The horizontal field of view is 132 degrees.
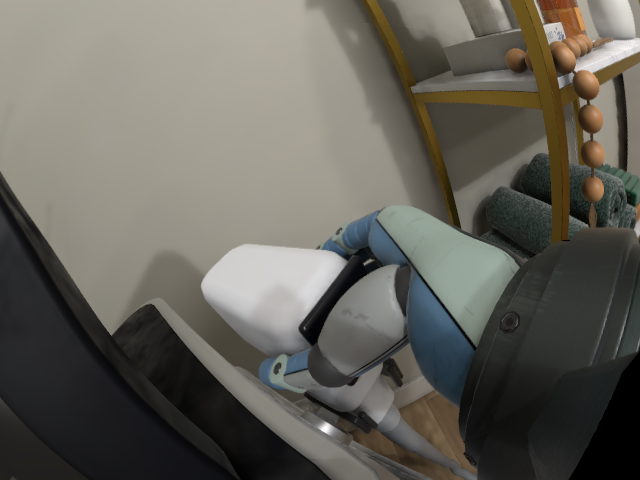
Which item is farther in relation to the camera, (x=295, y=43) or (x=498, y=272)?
(x=295, y=43)

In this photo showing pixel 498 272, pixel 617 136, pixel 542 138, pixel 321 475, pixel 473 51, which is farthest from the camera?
pixel 617 136

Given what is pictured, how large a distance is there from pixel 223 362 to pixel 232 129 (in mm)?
392

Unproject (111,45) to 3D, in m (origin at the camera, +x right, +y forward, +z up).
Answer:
(-0.374, 0.311, 0.349)

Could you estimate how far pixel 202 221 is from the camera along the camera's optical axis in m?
0.493

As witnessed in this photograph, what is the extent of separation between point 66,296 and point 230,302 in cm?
8.4

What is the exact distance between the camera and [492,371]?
0.036m

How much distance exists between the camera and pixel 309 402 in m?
0.790

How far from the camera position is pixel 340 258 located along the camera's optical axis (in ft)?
0.413

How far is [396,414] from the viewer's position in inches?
9.16

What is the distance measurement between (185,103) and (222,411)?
0.460m

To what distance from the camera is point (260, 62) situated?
0.396 meters

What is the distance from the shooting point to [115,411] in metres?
0.059

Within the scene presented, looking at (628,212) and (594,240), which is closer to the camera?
(594,240)

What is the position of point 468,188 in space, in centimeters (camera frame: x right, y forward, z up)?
(34.7, 58.1, 12.1)

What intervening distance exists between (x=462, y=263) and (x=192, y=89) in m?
0.489

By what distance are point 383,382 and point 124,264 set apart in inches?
21.79

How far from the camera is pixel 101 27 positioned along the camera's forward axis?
28.7 centimetres

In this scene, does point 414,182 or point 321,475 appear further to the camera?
point 414,182

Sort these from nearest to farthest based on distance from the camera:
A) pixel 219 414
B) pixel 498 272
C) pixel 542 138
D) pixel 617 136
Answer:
pixel 498 272 < pixel 219 414 < pixel 542 138 < pixel 617 136

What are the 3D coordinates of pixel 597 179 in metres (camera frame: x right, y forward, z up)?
(0.307, 0.193, 0.067)

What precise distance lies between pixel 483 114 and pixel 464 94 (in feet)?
0.950

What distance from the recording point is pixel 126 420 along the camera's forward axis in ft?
0.197
